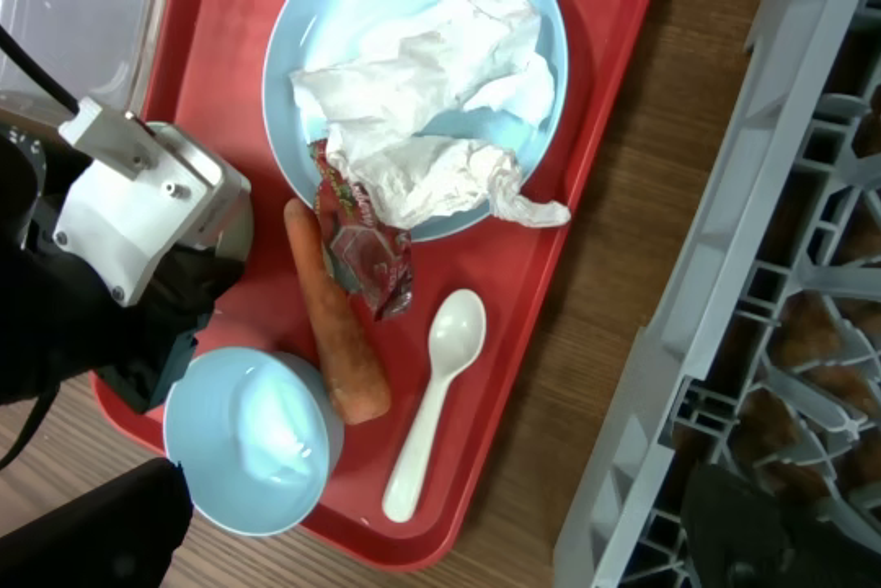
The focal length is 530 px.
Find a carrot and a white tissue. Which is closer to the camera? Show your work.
Carrot: pixel (351, 368), depth ~ 31.2 cm
White tissue: pixel (446, 59), depth ~ 27.6 cm
Comparison: 27.6 < 31.2
Closer to the camera: white tissue
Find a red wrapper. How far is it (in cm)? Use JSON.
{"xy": [369, 247], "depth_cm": 30.4}
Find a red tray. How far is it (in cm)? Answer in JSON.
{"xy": [496, 260], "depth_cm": 31.4}
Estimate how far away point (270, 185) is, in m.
0.356
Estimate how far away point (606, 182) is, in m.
0.297
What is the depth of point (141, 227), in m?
0.230
